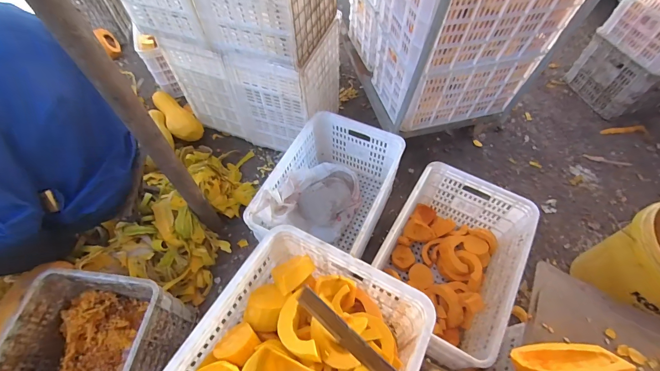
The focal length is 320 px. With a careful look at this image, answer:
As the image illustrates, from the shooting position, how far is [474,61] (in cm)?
105.7

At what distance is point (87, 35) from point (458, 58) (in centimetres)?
96.2

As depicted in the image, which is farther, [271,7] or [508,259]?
[508,259]

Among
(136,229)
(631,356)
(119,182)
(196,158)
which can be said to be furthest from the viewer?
(196,158)

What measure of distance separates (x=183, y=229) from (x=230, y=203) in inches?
9.50

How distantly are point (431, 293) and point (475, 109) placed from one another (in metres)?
0.745

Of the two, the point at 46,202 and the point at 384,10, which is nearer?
the point at 46,202

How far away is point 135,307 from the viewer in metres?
1.088

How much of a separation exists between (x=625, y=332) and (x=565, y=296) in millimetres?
138

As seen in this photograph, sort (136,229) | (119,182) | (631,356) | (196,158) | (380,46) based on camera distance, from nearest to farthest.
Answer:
(631,356) → (119,182) → (136,229) → (380,46) → (196,158)

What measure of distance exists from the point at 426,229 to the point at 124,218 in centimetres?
101.8

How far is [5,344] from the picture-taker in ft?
2.773

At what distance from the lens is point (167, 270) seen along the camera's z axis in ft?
3.667

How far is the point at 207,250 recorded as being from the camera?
118.8 cm

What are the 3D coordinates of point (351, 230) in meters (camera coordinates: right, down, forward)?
(0.083, 0.176, 1.259)

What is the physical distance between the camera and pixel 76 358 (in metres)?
0.981

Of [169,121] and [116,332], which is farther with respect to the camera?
[169,121]

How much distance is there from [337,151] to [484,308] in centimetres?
79.0

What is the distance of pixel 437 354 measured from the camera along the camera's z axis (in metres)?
0.814

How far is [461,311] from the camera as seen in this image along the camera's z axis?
102.4 cm

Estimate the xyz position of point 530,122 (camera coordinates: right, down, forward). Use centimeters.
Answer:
(101.1, -31.5, 162.1)

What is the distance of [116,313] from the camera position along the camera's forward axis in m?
1.047

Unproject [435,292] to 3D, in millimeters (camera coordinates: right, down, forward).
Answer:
(352, 356, 1073)
